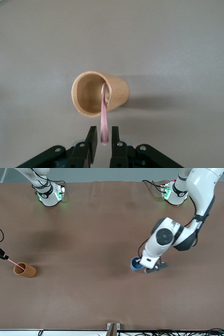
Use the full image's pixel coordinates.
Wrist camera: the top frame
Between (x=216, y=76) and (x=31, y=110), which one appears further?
(x=31, y=110)

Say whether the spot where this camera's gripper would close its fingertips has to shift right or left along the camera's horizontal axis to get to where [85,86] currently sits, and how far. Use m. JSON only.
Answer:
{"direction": "left", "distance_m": 0.048}

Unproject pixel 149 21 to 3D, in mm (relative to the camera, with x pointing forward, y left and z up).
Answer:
(327, -88, 154)

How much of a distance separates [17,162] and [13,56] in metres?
0.38

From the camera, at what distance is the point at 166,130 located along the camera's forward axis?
0.32 meters

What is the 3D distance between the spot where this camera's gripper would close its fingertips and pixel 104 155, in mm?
245

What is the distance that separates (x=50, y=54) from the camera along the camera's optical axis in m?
0.43

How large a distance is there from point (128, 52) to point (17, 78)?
402 millimetres

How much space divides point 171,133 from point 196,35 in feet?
0.75

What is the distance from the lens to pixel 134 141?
342 millimetres

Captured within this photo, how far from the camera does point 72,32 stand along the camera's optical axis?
39.9cm

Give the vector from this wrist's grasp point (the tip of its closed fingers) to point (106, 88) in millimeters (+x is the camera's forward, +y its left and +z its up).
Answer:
(184, 6, 51)

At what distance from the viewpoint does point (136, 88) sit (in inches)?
13.35

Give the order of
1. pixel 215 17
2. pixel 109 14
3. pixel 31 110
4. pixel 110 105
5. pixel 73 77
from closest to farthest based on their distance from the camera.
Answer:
1. pixel 110 105
2. pixel 215 17
3. pixel 109 14
4. pixel 73 77
5. pixel 31 110

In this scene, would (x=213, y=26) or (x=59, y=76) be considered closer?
(x=213, y=26)

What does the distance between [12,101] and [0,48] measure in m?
0.21

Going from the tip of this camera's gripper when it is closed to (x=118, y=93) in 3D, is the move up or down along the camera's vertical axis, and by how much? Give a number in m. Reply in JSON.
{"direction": "up", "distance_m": 0.043}

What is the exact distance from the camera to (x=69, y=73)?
1.323 feet

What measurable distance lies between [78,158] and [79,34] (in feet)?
1.20

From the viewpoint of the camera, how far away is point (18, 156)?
1.569 ft

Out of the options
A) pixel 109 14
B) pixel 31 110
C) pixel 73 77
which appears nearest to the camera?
pixel 109 14

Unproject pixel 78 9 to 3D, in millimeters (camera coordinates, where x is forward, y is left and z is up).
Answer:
(391, 99, 219)

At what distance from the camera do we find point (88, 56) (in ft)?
1.25

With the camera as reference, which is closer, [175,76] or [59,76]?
[175,76]

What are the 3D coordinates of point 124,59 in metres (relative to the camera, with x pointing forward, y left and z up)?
(0.348, -0.030, 0.065)

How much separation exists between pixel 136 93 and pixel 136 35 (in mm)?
145

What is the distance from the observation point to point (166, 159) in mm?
95
